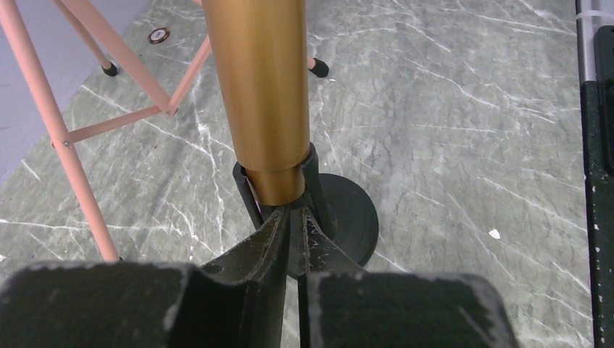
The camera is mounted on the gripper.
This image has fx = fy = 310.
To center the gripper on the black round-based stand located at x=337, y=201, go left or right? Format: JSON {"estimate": "right"}
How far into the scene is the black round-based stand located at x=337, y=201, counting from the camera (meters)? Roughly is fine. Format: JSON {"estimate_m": 0.32}
